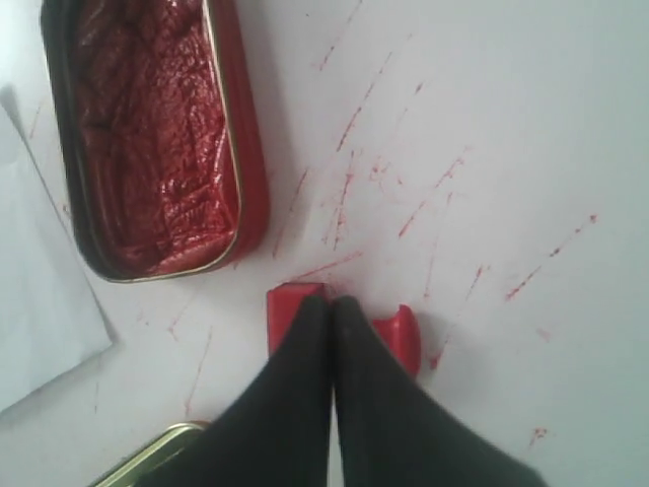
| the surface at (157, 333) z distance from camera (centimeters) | 22.3 |
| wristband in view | No |
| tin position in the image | (152, 141) |
